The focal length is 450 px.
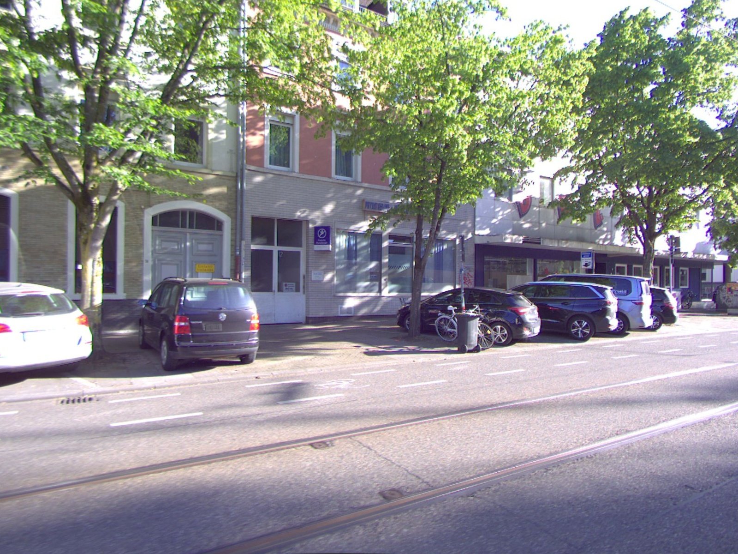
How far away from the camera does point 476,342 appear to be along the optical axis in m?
11.2

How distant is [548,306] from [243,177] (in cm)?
1045

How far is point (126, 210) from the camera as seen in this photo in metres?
12.8

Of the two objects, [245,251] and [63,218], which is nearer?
[63,218]

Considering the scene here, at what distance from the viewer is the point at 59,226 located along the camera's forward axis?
1184 centimetres

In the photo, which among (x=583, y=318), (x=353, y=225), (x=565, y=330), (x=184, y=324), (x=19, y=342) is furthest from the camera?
(x=353, y=225)

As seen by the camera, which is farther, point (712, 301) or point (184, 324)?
point (712, 301)

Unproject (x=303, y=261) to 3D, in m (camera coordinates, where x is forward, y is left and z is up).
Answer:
(16.18, 2.38, 0.51)

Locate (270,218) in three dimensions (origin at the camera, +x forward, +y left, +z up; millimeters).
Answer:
(16624, 3663, 2089)

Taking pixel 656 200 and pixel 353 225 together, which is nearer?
pixel 353 225

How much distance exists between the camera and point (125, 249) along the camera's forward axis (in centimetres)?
1273

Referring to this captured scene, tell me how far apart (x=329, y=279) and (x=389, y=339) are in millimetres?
4963

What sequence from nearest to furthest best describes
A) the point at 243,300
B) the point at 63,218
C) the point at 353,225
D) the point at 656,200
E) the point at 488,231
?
the point at 243,300, the point at 63,218, the point at 353,225, the point at 488,231, the point at 656,200

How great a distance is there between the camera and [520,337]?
43.9 feet

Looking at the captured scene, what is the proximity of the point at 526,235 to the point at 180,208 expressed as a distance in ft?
46.7

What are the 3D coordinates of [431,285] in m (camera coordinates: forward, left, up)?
(19.42, -2.64, -0.33)

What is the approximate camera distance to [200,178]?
550 inches

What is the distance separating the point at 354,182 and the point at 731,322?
16.8 m

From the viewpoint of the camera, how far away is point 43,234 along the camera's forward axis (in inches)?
459

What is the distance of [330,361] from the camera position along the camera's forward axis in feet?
30.6

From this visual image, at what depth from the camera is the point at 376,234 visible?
17.9 meters

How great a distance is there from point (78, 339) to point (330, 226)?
10436 millimetres

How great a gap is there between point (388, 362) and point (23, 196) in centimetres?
1031
